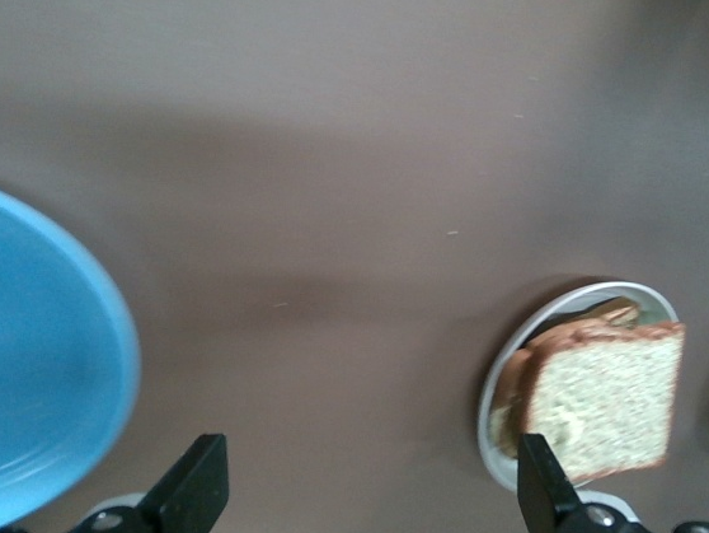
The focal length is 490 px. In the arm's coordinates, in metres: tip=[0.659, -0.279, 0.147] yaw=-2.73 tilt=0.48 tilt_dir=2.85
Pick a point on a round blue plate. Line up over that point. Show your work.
Round blue plate: at (47, 366)
Going straight down, the gripper lands at: (292, 270)
Gap right in the image ≈ -0.133 m
Gap up in the image ≈ -0.027 m
Image right, in the arm's axes = (cos(yaw), sin(yaw)) = (cos(-2.73), sin(-2.73)) = (-0.916, -0.400)
Image up, in the arm's axes = (-sin(yaw), cos(yaw)) = (0.400, -0.916)
Move = gap right × image right + gap up × image up = -0.133 × (-0.916, -0.400) + (-0.027) × (0.400, -0.916) = (0.111, 0.078) m
New position = tip + move = (0.659, -0.279) + (0.111, 0.078) = (0.770, -0.201) m
Distance to move = √(0.111² + 0.078²) = 0.136 m
Lined up before the move (within 0.02 m)? 0.136 ≥ 0.02, so no
